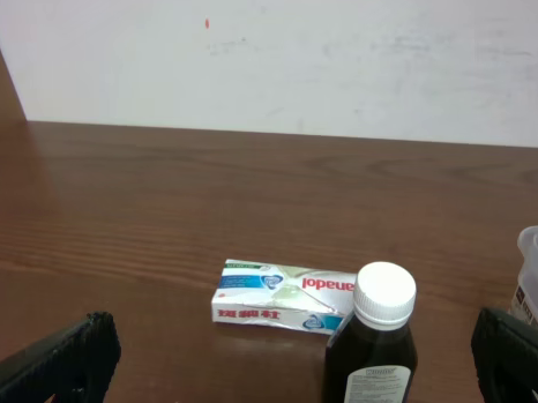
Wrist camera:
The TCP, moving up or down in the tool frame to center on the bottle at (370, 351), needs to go 0.084 m down.
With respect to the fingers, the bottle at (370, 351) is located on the right.
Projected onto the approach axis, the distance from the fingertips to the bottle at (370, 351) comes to 0.067 m.
